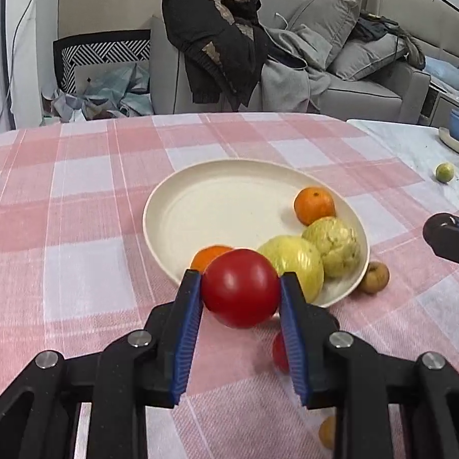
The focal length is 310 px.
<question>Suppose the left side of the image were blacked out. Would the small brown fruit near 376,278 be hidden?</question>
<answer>No</answer>
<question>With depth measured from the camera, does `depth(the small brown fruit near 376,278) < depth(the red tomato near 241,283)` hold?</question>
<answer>No</answer>
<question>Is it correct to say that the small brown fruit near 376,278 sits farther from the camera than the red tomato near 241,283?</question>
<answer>Yes</answer>
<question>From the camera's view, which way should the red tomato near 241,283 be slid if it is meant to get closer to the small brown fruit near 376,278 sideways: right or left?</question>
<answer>Right</answer>
